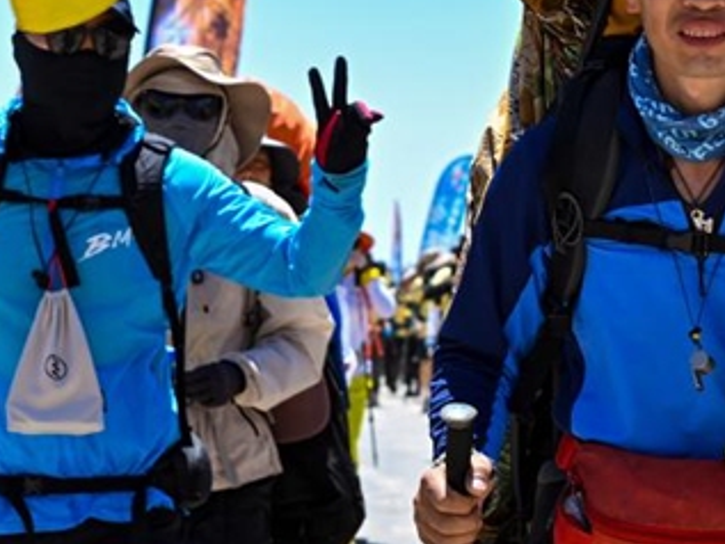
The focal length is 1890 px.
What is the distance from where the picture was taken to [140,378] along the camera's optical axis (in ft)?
15.6

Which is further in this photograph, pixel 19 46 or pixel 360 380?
pixel 360 380

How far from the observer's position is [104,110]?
4844 millimetres

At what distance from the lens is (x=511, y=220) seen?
11.3 feet

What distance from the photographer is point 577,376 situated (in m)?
3.47

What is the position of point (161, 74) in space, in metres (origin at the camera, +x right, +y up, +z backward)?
(-0.67, 0.66, -6.25)

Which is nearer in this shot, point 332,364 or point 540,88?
point 540,88

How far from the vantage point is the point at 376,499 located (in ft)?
53.4

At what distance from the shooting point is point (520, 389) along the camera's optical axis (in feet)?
11.4

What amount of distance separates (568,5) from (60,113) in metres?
1.57

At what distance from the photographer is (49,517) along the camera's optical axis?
15.1ft

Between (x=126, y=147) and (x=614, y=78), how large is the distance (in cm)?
173

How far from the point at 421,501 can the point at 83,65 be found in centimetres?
195

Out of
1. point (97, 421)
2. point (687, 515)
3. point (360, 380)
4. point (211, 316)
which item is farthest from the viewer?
point (360, 380)

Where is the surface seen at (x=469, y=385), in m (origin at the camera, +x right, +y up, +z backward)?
(0.19, -0.21, -3.46)

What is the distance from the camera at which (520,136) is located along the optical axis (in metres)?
3.73

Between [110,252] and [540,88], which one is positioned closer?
[540,88]

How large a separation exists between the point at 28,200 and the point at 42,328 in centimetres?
36

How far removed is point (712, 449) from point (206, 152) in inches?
125

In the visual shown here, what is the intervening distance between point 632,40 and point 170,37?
13.4 metres

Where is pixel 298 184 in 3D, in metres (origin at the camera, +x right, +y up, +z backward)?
(-0.26, 0.35, -7.60)

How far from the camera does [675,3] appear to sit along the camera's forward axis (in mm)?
3311

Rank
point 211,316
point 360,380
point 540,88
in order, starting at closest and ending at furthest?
point 540,88
point 211,316
point 360,380
